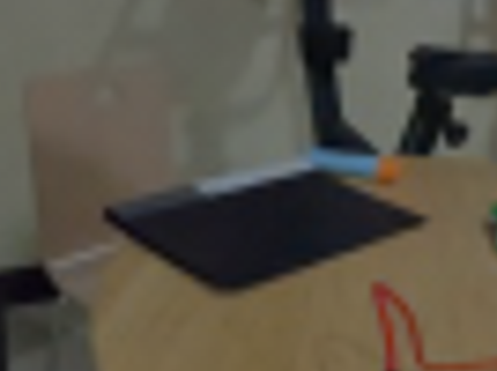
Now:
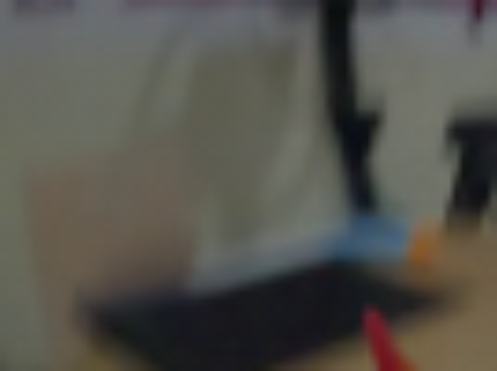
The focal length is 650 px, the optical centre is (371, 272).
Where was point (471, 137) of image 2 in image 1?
[427, 77]
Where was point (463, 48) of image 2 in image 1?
out of view
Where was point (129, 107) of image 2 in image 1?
[112, 15]
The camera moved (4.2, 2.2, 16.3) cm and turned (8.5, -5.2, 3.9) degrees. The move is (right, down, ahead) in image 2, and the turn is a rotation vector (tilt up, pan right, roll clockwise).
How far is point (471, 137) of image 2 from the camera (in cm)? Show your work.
Same point in image 1: (427, 77)
Lens distortion: too large to triangulate
Estimated depth ~ 120.0 cm
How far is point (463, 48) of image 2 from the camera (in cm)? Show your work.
Same point in image 1: out of view, so can't triangulate
Estimated depth ~ 229.9 cm
